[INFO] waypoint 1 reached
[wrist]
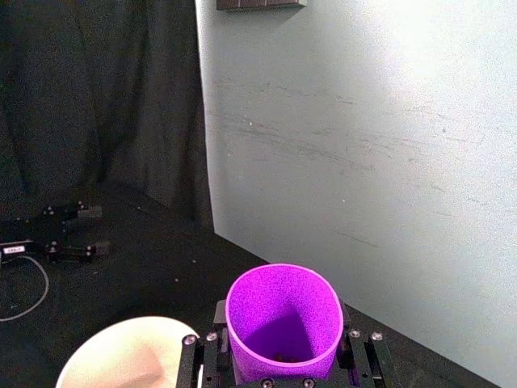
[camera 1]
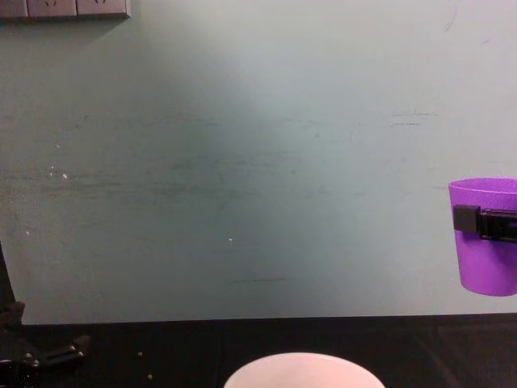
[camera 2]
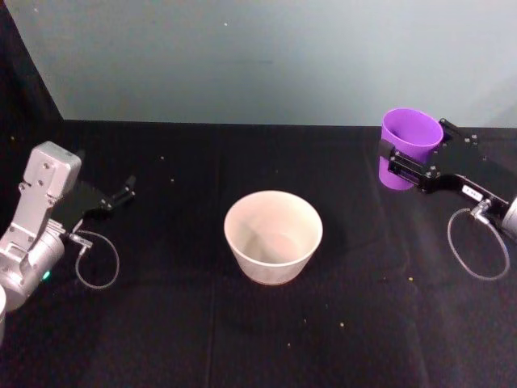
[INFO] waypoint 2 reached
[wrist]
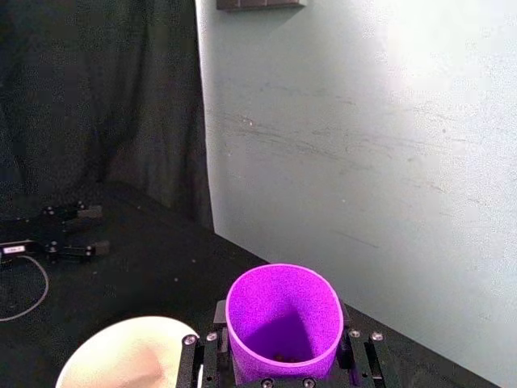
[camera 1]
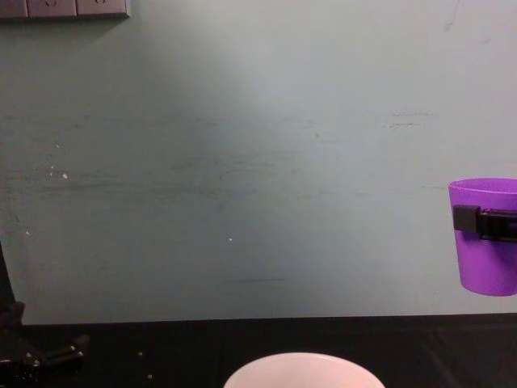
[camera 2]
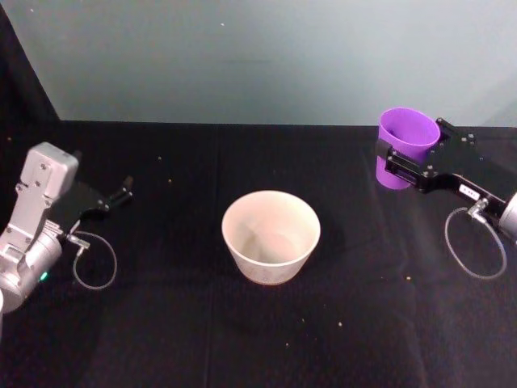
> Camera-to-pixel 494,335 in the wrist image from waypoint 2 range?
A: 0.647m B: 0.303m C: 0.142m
A
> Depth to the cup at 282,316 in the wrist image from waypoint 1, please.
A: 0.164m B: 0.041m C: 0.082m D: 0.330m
A
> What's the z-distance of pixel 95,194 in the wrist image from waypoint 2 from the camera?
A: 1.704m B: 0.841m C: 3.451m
B
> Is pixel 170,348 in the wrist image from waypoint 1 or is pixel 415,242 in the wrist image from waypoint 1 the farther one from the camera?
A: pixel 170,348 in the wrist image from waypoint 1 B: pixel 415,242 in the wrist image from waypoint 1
B
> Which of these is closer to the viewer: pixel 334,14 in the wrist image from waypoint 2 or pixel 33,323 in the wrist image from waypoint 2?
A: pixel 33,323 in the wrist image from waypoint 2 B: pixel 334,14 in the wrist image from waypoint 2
A
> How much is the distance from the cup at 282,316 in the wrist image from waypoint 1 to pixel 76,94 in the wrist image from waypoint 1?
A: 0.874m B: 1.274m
A
